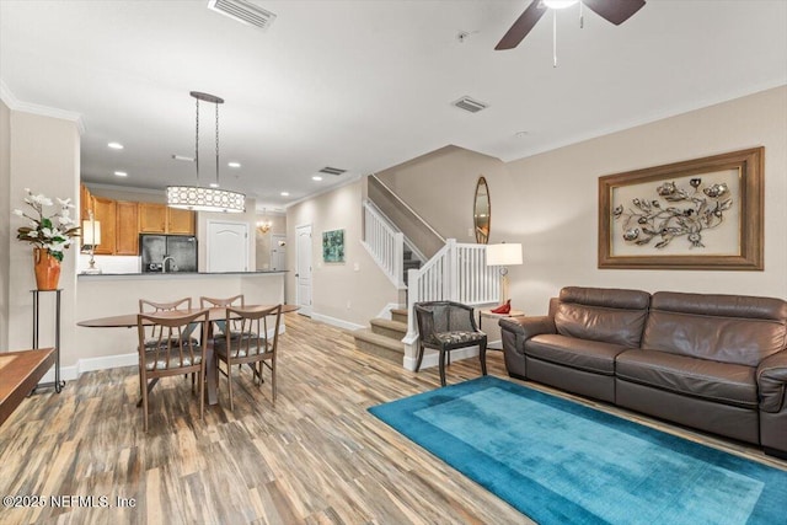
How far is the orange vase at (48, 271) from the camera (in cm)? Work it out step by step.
Endpoints: (46, 248), (46, 291)
Actual span ≈ 40.4 cm
Span in the image = 291 − 248 = 43 px
Focal length ≈ 360 px
Depth = focal length × actual span / span in the image = 360 × 40.4 / 43 = 338.2 cm
